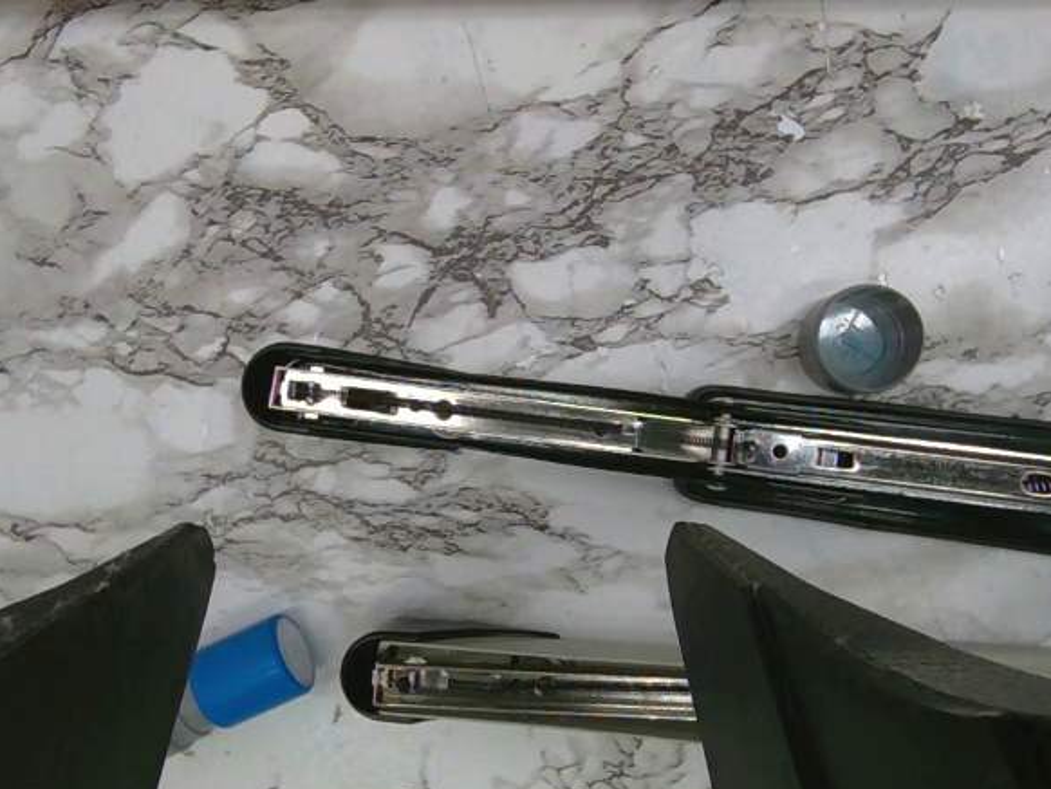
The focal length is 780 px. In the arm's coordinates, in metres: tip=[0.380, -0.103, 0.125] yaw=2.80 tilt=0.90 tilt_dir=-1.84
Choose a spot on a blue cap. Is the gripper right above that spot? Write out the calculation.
Blue cap: at (251, 668)
Spot straight below the gripper: (484, 507)
Error right in the picture ≈ -0.071 m
Error up in the picture ≈ -0.049 m
Picture right, in the arm's axes = (cos(yaw), sin(yaw)) = (cos(2.80), sin(2.80)) = (-0.942, 0.335)
Picture up, in the arm's axes = (-sin(yaw), cos(yaw)) = (-0.335, -0.942)
Move = error right × picture right + error up × picture up = -0.071 × (-0.942, 0.335) + (-0.049) × (-0.335, -0.942) = (0.083, 0.022) m
New position = tip + move = (0.380, -0.103) + (0.083, 0.022) = (0.463, -0.081) m
Length of the move = √(0.083² + 0.022²) = 0.086 m
Lined up (within 0.02 m)? 0.086 ≥ 0.02, so no
